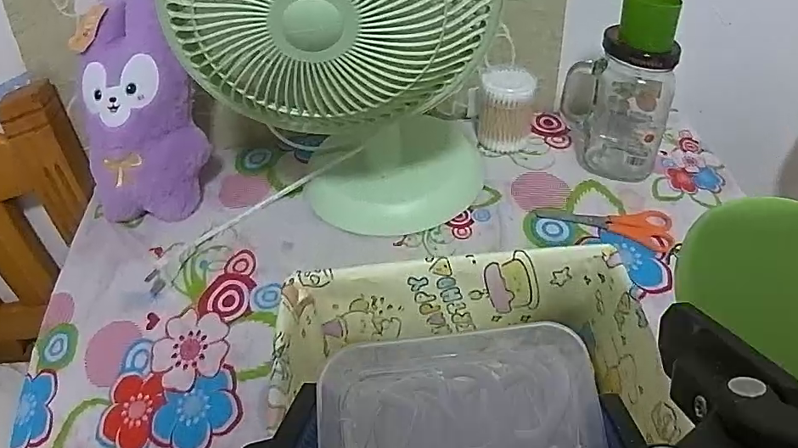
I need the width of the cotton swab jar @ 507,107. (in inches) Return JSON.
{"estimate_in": 2.3}

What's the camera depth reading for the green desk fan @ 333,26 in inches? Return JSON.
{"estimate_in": 10.3}

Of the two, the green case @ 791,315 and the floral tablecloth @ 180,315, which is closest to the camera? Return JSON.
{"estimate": "green case"}

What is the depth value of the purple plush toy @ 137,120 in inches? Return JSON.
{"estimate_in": 15.4}

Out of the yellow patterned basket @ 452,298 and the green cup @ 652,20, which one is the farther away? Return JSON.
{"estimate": "green cup"}

